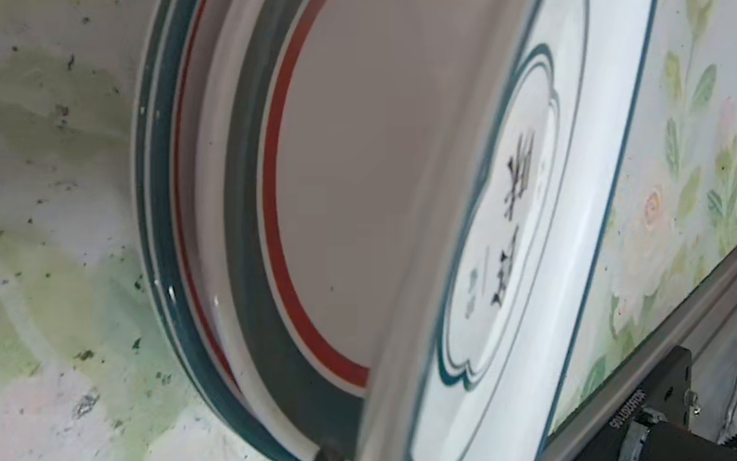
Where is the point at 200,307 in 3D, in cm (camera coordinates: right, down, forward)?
(-3.8, 1.5, 14.3)

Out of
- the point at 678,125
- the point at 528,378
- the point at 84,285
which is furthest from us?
the point at 678,125

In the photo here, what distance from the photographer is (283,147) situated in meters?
0.16

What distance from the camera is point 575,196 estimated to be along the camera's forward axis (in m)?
0.19

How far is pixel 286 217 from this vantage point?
6.45 inches

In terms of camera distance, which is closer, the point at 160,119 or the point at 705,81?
the point at 160,119

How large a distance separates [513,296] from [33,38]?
5.31 inches

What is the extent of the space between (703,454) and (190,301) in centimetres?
35.8

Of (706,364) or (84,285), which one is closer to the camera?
(84,285)

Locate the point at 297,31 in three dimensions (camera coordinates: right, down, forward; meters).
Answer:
(-0.018, -0.047, 0.150)

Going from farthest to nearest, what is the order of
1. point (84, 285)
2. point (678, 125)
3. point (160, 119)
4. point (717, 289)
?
point (717, 289)
point (678, 125)
point (84, 285)
point (160, 119)

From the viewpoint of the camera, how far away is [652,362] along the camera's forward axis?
43.2 centimetres

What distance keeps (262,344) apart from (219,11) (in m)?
0.07

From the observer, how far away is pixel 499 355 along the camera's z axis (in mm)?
174

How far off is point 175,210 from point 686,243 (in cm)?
43.4

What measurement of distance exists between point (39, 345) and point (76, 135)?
47mm

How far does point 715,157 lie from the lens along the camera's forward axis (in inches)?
19.33

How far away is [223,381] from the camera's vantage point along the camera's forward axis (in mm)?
154

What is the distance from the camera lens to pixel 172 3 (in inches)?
5.16

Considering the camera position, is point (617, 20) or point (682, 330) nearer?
point (617, 20)

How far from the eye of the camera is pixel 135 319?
0.556 ft

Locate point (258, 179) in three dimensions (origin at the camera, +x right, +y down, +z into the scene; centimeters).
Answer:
(-2.7, -1.2, 15.0)
